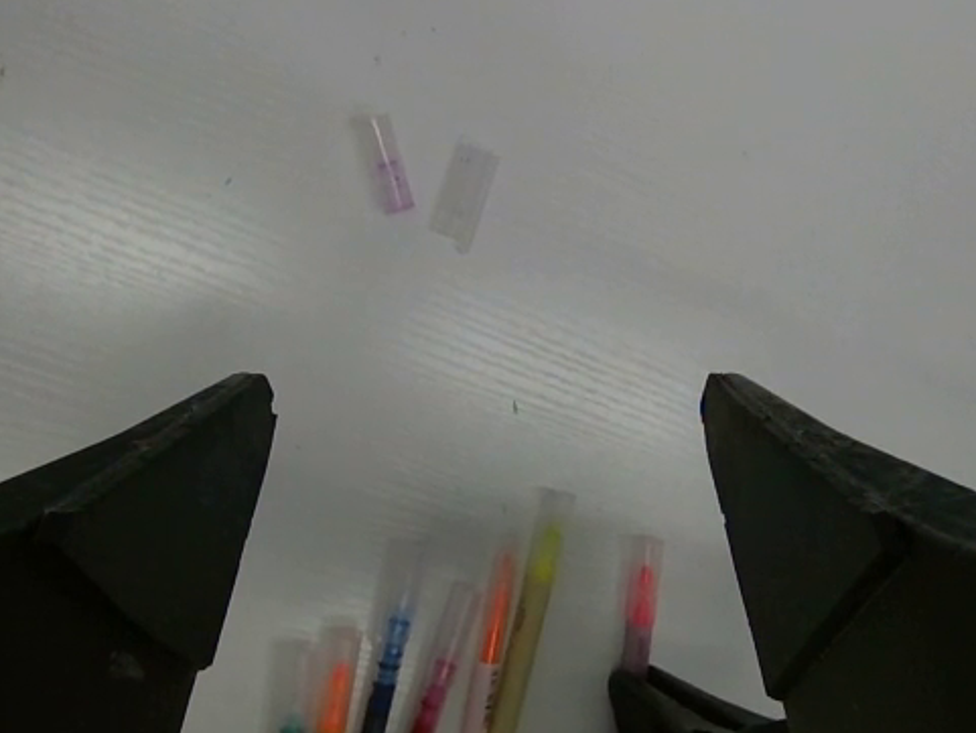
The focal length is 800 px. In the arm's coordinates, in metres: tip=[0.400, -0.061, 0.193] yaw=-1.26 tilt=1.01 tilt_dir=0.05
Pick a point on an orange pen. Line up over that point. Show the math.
Orange pen: at (341, 640)
Going straight down, the gripper lands at: (333, 373)
Offset right in the image ≈ 0.004 m
Offset up in the image ≈ -0.105 m
Image right, in the arm's axes = (cos(yaw), sin(yaw)) = (cos(-1.26), sin(-1.26)) = (0.306, -0.952)
Image up, in the arm's axes = (-sin(yaw), cos(yaw)) = (0.952, 0.306)
Move = offset right × image right + offset up × image up = 0.004 × (0.306, -0.952) + (-0.105) × (0.952, 0.306) = (-0.099, -0.036) m
New position = tip + move = (0.400, -0.061) + (-0.099, -0.036) = (0.301, -0.097) m
Length of the move = √((-0.099)² + (-0.036)²) = 0.105 m
Lined up already (within 0.02 m)? 0.105 ≥ 0.02, so no
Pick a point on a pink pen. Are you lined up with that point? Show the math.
Pink pen: at (459, 614)
Going straight down, the gripper lands at: (333, 373)
Offset right in the image ≈ 0.054 m
Offset up in the image ≈ -0.101 m
Image right, in the arm's axes = (cos(yaw), sin(yaw)) = (cos(-1.26), sin(-1.26)) = (0.306, -0.952)
Image up, in the arm's axes = (-sin(yaw), cos(yaw)) = (0.952, 0.306)
Move = offset right × image right + offset up × image up = 0.054 × (0.306, -0.952) + (-0.101) × (0.952, 0.306) = (-0.080, -0.082) m
New position = tip + move = (0.400, -0.061) + (-0.080, -0.082) = (0.320, -0.143) m
Length of the move = √((-0.080)² + (-0.082)²) = 0.115 m
Lined up (within 0.02 m)? 0.115 ≥ 0.02, so no
